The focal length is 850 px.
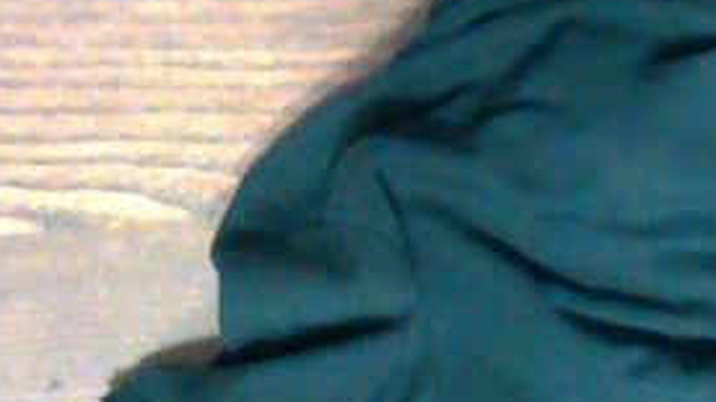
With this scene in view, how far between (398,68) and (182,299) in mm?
134

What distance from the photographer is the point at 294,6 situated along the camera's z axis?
15.42 inches

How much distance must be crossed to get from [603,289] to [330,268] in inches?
4.64

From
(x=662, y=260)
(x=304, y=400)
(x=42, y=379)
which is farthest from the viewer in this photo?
(x=42, y=379)

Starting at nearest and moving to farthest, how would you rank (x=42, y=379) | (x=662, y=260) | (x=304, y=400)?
1. (x=304, y=400)
2. (x=662, y=260)
3. (x=42, y=379)

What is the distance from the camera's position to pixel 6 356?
0.382 m

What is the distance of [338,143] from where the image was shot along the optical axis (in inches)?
14.35

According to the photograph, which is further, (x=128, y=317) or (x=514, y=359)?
(x=128, y=317)

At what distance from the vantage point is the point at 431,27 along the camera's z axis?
364mm

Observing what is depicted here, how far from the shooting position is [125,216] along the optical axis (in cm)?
38.5

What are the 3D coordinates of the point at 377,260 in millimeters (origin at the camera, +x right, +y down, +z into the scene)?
(9, 23, 335)

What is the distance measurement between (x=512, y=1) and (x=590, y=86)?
51 millimetres

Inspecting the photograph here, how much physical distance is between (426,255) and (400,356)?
42 millimetres

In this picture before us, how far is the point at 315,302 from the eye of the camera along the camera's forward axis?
335 millimetres

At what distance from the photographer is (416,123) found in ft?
1.163

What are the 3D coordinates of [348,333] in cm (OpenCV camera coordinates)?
(-0.3, 5.2, 33.9)

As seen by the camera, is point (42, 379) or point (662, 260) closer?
point (662, 260)

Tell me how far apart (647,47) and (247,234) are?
0.611ft

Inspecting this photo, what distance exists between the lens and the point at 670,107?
343mm

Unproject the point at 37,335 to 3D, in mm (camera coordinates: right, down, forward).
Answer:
(-130, 57, 382)

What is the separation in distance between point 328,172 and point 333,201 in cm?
1.6

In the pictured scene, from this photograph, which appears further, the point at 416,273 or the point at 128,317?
the point at 128,317

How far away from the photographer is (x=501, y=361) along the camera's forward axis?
343 millimetres
